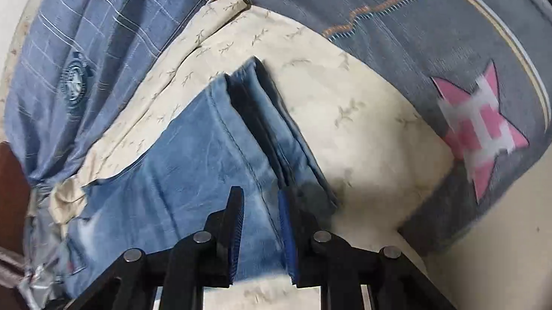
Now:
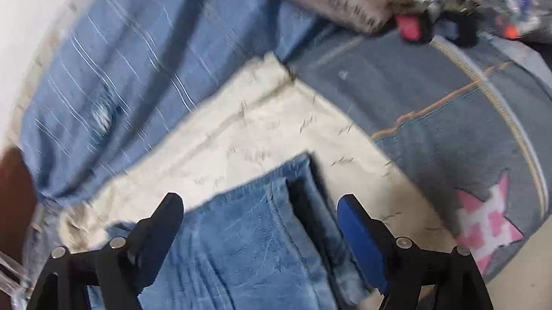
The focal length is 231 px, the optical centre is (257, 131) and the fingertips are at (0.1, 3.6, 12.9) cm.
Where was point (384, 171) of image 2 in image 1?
[340, 61]
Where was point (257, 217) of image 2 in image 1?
[197, 120]
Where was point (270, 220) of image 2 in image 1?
[209, 119]
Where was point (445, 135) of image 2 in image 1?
[411, 27]
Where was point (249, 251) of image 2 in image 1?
[190, 162]
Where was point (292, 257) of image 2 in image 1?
[235, 161]
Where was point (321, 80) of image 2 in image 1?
out of view
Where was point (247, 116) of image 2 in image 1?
[203, 44]
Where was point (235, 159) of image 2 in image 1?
[190, 84]
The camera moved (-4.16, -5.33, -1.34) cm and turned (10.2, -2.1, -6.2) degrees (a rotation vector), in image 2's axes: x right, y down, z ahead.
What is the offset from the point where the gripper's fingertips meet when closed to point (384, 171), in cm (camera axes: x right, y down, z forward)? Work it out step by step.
Match in image 1: (340, 61)
Lens distortion: too large to triangulate
Estimated depth ≈ 18.9 cm
Right of the camera ≈ 11.8 cm
Down from the camera ≈ 3.7 cm
Offset = (right, down, depth) - fingertips = (11.8, 3.7, 18.9) - (0.1, 3.6, 12.9) = (11.7, 0.1, 6.0) cm
Between the fingers? no
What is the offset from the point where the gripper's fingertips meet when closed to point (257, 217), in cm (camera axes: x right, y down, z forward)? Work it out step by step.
Match in image 1: (197, 120)
Lens distortion: too large to triangulate
Estimated depth ≈ 22.7 cm
Right of the camera ≈ 0.0 cm
Down from the camera ≈ 9.0 cm
Offset = (right, down, depth) - fingertips = (0.0, 9.0, 22.7) - (0.1, 3.6, 12.9) = (-0.1, 5.4, 9.8) cm
Between the fingers? no
